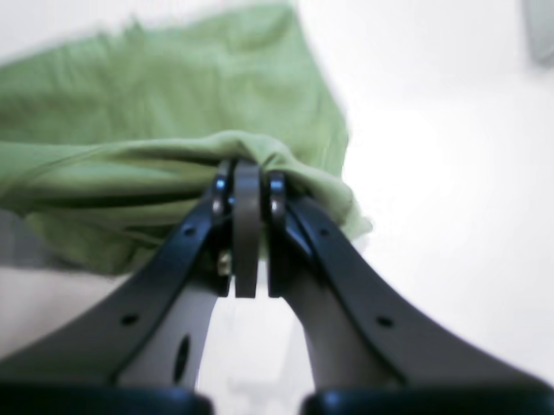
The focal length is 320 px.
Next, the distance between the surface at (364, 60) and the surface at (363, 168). Around 5 inches.
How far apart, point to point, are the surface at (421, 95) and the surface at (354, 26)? About 4 inches, straight-line.
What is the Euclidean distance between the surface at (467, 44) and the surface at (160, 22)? They're about 14 inches apart.
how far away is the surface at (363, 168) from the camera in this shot 14 inches or so.
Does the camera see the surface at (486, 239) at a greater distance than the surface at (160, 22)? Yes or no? No
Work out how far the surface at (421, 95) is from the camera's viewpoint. I'd estimate 14 inches.
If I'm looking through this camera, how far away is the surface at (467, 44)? That's 14 inches.
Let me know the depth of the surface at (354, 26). Looks like 14 inches.
